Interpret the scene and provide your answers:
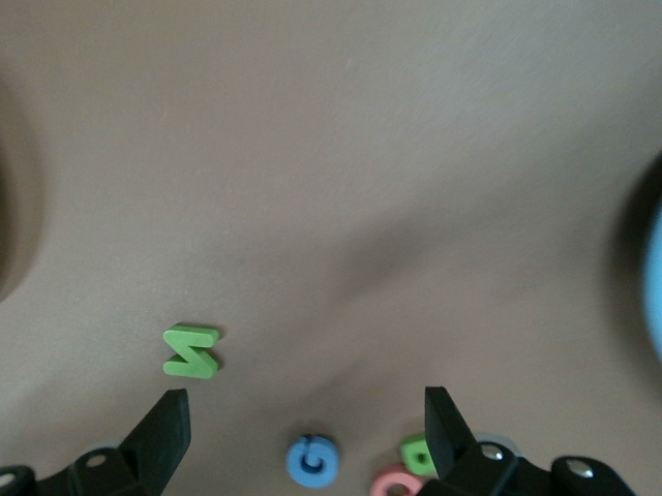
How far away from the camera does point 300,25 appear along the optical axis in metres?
0.219

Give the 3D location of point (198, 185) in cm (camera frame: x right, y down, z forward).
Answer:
(-8.0, -3.8, 23.6)

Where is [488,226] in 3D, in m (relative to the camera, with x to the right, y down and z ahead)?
(0.088, -0.013, 0.226)

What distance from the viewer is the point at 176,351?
0.253 m

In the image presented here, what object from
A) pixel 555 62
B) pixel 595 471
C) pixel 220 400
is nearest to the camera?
pixel 595 471

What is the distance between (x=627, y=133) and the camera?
0.700 feet

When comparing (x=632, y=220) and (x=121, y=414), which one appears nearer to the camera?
(x=632, y=220)

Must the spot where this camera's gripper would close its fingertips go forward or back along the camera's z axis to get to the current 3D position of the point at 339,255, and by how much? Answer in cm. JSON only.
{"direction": "forward", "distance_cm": 7.1}

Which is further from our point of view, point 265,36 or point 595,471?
point 265,36

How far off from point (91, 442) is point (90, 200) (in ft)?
0.534

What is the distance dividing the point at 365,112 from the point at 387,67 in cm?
2.6

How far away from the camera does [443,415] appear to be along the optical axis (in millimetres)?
125

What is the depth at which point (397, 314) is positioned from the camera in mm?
237

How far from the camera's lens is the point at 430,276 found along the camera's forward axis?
0.233m

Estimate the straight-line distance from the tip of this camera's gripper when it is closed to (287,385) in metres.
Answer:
0.091

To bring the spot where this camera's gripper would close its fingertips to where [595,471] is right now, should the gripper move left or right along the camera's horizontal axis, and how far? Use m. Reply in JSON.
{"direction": "right", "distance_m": 0.072}

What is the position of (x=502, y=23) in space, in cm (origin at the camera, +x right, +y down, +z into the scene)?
(9.0, -12.1, 21.1)

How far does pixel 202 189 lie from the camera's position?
0.236m

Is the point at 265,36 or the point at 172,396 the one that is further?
the point at 265,36

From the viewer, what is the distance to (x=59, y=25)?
9.01 inches

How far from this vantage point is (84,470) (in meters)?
0.099

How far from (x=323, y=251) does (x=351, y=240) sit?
0.058ft

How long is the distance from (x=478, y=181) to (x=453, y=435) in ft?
0.491

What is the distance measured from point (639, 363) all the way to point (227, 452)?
0.844 feet

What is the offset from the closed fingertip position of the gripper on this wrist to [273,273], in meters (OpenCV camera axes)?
(-0.025, -0.046, 0.076)

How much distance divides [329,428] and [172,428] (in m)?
0.140

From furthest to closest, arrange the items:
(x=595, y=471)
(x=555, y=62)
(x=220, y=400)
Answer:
(x=220, y=400) → (x=555, y=62) → (x=595, y=471)
